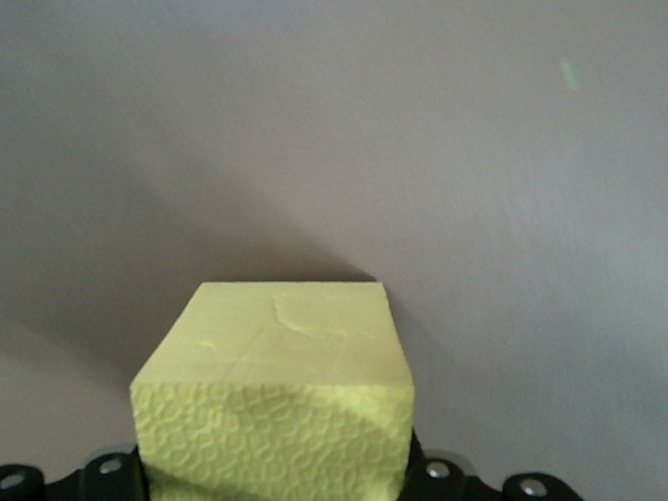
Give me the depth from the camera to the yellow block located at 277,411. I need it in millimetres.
110

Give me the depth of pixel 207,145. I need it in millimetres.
156

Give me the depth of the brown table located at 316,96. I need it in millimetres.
153

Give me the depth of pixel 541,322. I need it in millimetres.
173

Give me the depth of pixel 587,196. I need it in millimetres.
162

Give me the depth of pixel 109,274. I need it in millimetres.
167

